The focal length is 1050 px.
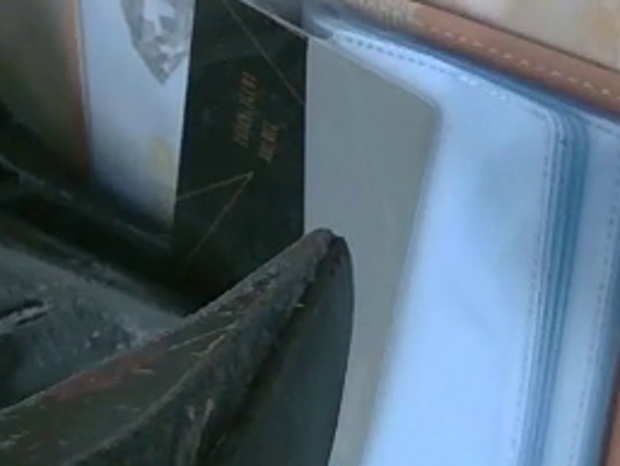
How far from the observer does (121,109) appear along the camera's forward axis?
23.2 cm

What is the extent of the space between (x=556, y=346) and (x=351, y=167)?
0.152ft

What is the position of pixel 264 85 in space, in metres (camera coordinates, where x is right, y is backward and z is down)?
(-0.007, -0.189, -0.026)

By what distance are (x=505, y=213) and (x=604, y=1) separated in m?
0.035

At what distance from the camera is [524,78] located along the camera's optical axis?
0.158 m

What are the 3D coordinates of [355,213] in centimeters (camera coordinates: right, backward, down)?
(0.8, -18.2, -0.3)

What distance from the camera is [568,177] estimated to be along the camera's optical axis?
0.144 m

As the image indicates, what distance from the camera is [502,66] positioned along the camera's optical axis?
0.527 feet

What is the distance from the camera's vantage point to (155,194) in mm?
234

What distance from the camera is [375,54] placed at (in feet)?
0.546

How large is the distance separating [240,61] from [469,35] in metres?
0.046

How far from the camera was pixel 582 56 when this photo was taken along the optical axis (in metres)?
0.150

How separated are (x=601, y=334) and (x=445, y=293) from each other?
0.029 meters

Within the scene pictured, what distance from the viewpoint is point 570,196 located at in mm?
145

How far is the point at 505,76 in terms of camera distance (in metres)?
0.160

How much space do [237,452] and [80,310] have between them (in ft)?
0.439

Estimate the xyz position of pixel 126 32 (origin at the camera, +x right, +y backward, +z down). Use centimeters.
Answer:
(-3.6, -22.1, -4.1)

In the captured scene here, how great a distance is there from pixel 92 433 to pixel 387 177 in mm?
95
